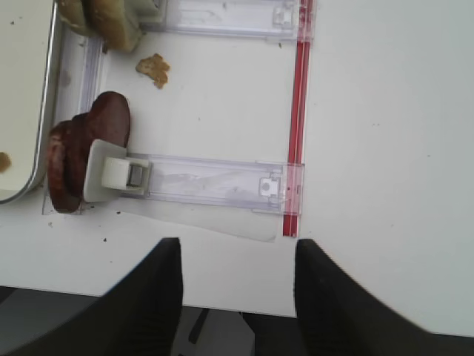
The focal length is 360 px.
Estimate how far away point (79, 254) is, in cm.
27.4
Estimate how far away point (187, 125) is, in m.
0.278
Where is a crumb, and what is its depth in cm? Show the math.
Position in the image: (153, 67)
Endpoints: (144, 59), (167, 78)
Size in pixels = √((167 − 144)² + (78 − 59)²) = 30 px
Real size ≈ 2.4 cm
Depth = focal length × real size / size in pixels = 360 × 2.4 / 30 = 28.8 cm
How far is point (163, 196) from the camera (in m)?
0.273
